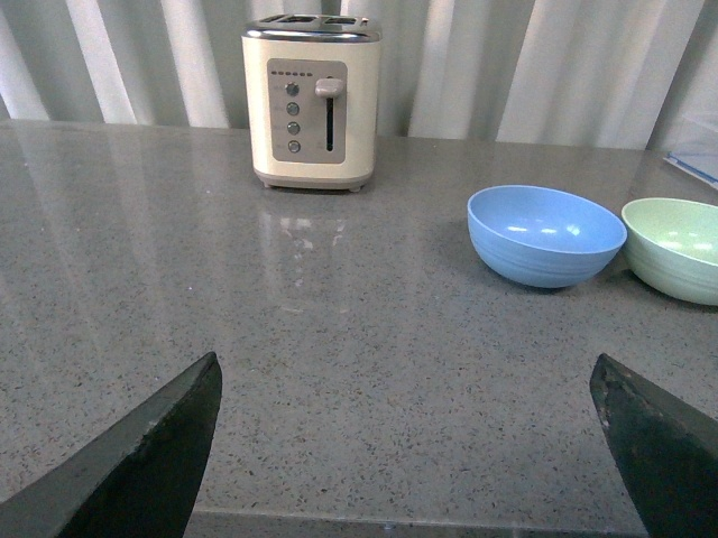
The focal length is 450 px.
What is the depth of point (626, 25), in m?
0.697
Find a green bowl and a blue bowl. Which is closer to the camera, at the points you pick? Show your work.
Green bowl: at (684, 277), depth ≈ 35.4 cm
Blue bowl: at (544, 238), depth ≈ 44.3 cm
Compare the depths: 35.4 < 44.3
Closer: green bowl
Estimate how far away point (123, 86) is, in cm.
75.8
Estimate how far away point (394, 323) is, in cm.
35.0
